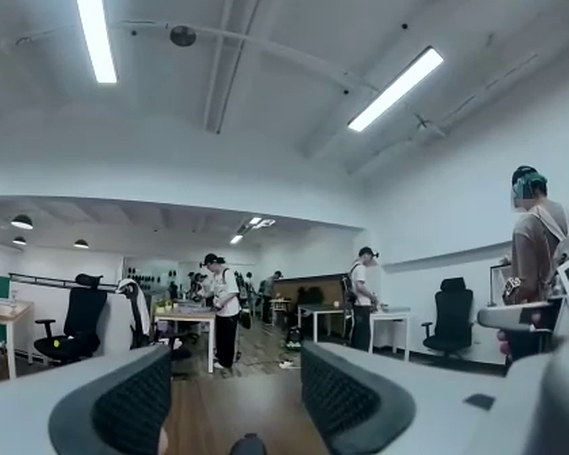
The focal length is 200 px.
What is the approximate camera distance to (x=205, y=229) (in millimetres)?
4742

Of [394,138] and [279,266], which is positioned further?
[279,266]

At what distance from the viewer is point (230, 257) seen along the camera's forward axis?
16.113 ft

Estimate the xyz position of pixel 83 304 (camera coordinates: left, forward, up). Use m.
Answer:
(2.057, 1.383, -0.781)

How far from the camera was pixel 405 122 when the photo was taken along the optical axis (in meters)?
2.709

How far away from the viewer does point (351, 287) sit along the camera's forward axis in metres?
2.856

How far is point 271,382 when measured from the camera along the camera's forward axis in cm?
65.6

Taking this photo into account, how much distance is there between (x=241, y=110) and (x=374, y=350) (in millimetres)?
4348

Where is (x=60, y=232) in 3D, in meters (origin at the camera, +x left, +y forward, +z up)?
(5.212, 3.042, 0.028)

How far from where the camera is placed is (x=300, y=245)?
18.151 ft

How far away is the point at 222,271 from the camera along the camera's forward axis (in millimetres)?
2832

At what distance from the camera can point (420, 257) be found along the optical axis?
2938 mm

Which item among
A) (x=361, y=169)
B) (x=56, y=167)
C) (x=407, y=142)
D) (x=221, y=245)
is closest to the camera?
(x=56, y=167)

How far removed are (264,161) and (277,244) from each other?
280.8 centimetres

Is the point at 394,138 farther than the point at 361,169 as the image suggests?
No

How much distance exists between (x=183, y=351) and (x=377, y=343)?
128.43 inches

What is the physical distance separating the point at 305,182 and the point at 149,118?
102.62 inches

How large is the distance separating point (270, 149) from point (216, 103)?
1104mm

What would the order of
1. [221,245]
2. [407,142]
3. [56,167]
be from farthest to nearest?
[221,245], [407,142], [56,167]

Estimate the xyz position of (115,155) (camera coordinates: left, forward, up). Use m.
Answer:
(2.195, 2.104, 1.057)

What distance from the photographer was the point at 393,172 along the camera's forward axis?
11.317 feet

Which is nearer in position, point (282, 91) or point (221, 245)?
point (282, 91)

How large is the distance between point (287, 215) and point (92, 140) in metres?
3.064
